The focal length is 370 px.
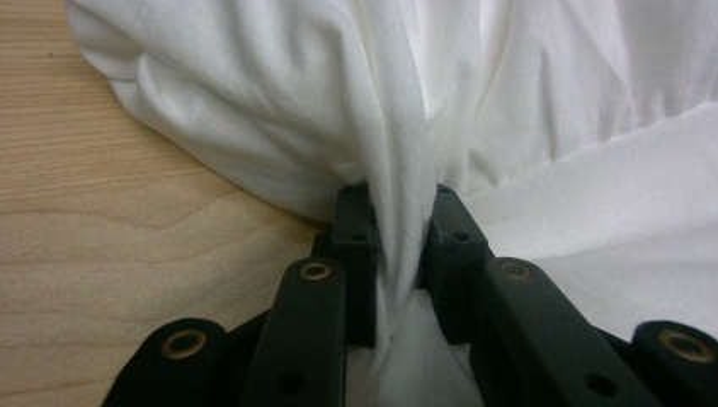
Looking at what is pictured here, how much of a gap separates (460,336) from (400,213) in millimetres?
30

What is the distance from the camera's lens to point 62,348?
0.276 ft

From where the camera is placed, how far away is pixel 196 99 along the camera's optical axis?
0.087 metres

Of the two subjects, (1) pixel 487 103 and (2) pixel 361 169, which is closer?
(2) pixel 361 169

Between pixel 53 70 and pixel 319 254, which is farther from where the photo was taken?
pixel 53 70

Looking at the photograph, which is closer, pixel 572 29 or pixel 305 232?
pixel 305 232

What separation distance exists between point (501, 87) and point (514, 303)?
0.079m

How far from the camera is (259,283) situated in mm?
104

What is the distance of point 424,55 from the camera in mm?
100

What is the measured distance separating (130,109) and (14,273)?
0.164 ft

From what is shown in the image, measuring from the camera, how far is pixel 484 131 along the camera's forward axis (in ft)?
0.375

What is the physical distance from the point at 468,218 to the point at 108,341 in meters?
0.090

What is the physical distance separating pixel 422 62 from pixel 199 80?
0.057m

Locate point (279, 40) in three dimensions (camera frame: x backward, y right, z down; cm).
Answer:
(-7.8, -1.7, -3.5)

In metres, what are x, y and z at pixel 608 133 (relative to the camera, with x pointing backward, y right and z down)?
(-0.143, 0.097, -0.027)

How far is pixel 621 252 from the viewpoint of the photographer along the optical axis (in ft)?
0.385

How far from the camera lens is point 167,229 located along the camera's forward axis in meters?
0.103

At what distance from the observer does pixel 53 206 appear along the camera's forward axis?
9.8cm

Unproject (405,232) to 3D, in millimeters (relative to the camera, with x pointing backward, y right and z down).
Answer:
(-85, 11, 7)

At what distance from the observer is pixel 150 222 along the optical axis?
10.3 centimetres
